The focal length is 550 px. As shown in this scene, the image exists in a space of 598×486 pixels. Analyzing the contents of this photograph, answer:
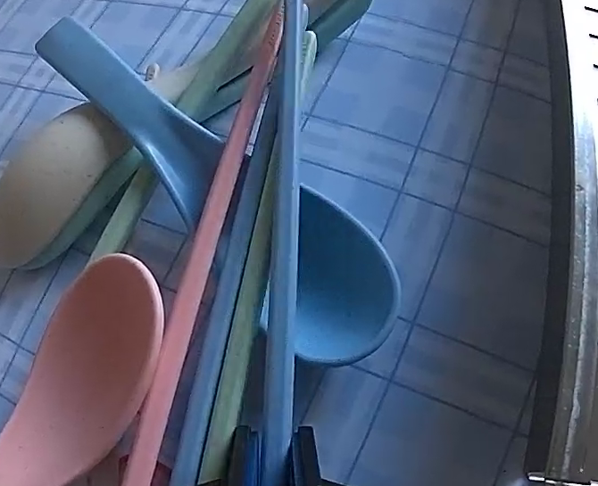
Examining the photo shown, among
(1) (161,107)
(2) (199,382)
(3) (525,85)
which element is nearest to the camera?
(2) (199,382)

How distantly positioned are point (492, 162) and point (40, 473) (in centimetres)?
15.1

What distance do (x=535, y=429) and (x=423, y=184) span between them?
7.4 cm

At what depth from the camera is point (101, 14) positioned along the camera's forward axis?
0.670ft

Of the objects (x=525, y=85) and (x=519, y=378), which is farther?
(x=525, y=85)

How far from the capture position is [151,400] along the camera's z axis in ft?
0.375

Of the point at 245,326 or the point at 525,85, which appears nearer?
the point at 245,326

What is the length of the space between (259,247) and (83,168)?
59 millimetres

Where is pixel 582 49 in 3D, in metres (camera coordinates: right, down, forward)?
(0.072, -0.051, 0.120)

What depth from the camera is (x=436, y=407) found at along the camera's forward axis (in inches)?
5.13

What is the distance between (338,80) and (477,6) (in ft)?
0.211

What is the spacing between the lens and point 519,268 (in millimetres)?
142

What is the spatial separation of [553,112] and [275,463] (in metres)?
0.132

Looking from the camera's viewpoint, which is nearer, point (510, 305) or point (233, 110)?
point (510, 305)

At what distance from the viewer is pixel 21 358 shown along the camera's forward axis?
14.8 centimetres

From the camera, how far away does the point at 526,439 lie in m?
0.124

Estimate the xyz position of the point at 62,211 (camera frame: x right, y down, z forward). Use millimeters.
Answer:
(-67, -10, 146)

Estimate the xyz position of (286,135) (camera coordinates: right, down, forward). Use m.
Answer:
(-0.003, -0.027, 0.134)

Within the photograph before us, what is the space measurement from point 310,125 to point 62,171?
0.075 m

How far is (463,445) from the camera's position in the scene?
12.5cm

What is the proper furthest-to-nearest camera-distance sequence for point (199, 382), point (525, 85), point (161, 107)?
point (525, 85)
point (161, 107)
point (199, 382)

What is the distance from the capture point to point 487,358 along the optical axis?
13.3cm

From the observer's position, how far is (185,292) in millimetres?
123
